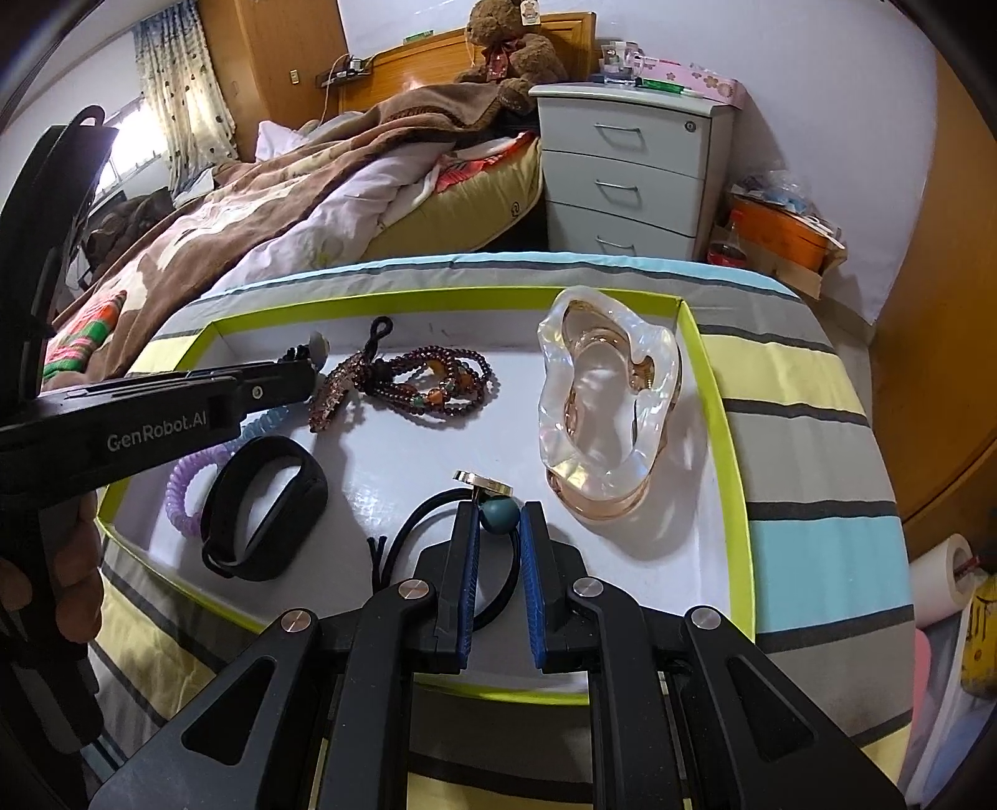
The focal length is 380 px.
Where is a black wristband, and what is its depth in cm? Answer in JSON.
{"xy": [299, 507], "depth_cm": 12.7}
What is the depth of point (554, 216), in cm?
86.4
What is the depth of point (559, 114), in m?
0.64
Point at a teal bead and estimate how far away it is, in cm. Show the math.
Location: (500, 513)
Endpoints: (499, 496), (499, 534)
Apparent size = 534 - 496 = 38 px
Physical size ≈ 1.2 cm
Distance from the camera = focal length * physical size / apparent size = 380 * 1.2 / 38 = 12.0 cm
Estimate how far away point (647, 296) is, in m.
0.15
